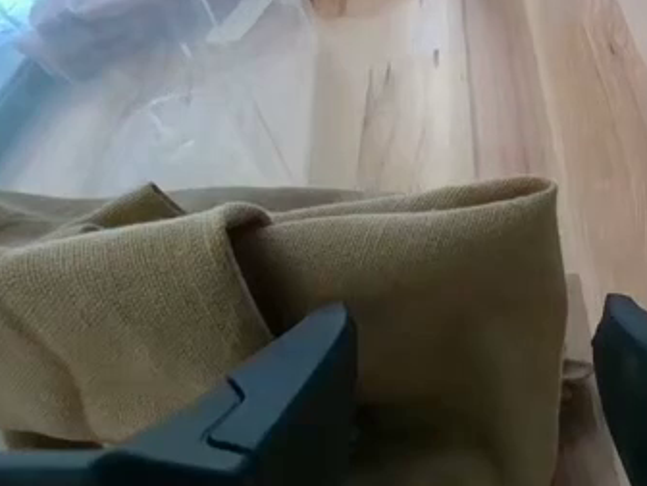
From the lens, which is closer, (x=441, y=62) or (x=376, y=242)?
(x=376, y=242)

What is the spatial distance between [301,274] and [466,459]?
2.91 inches

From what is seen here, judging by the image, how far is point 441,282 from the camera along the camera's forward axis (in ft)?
0.394

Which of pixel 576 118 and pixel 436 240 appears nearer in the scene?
pixel 436 240

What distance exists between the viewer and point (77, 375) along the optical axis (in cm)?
14.2

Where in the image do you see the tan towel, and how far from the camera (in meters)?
[180,323], 0.126 meters

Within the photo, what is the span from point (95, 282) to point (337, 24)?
0.916ft

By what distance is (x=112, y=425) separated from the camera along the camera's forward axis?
15.0cm

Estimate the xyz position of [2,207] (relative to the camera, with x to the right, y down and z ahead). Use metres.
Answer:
(-0.083, -0.010, 0.177)

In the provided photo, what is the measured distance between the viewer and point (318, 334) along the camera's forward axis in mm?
89

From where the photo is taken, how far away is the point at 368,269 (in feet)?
0.396

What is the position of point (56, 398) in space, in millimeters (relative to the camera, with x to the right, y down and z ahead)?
(-59, 34, 150)

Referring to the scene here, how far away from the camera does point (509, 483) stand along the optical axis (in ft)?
0.516

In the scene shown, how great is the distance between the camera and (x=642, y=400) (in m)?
0.081

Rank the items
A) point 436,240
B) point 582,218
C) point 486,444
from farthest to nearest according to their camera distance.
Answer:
point 582,218 → point 486,444 → point 436,240

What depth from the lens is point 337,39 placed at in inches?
13.97
